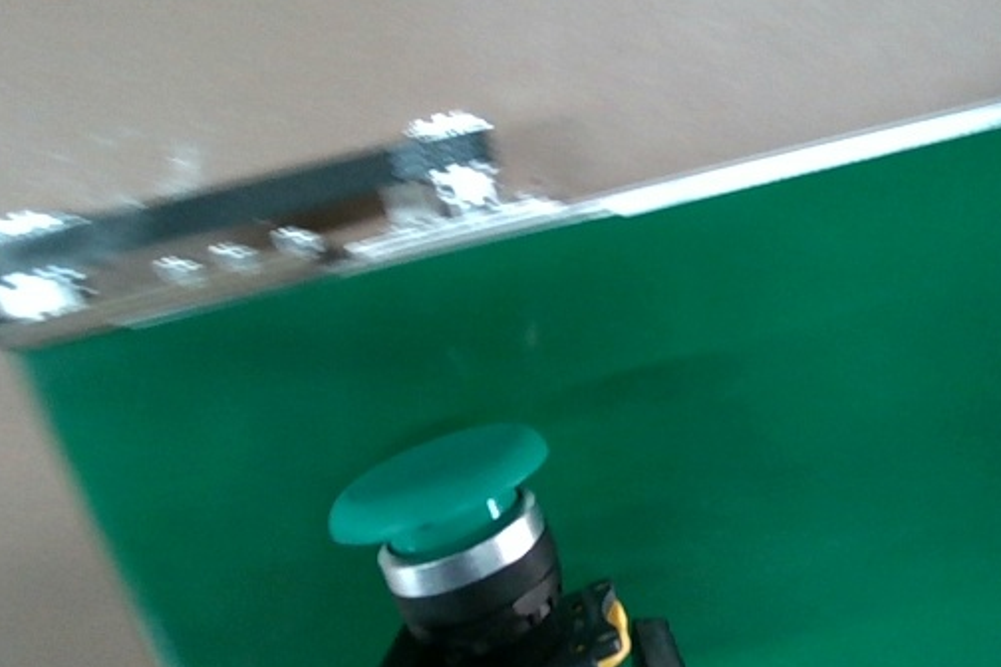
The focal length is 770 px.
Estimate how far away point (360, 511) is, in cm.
12.7
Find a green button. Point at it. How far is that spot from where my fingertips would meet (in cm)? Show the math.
Where the fingertips would meet: at (539, 658), depth: about 16.4 cm
Green button: at (437, 497), depth: about 12.8 cm
Forward = object depth - fingertip depth = 12.8 - 16.4 = -3.6 cm
Right of the fingertips: about -1.5 cm
Down from the fingertips: about -4.1 cm
Total distance = sqrt(forward^2 + right^2 + down^2) = sqrt((-3.6)^2 + (-1.5)^2 + (-4.1)^2) = 5.7 cm
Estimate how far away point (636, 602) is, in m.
0.196
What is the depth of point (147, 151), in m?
0.229
